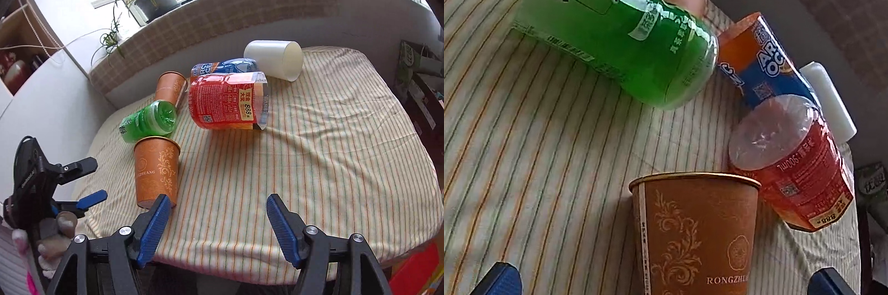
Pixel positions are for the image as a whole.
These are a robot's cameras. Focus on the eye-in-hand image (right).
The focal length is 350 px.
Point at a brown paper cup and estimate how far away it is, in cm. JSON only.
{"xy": [697, 259], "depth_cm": 15.5}
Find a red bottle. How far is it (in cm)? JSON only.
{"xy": [796, 166], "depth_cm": 23.2}
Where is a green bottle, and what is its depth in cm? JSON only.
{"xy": [615, 28], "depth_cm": 17.2}
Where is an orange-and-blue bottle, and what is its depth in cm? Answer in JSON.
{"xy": [764, 62], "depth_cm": 28.4}
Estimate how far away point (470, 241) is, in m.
0.14
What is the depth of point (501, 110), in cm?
16.5
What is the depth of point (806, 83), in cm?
30.3
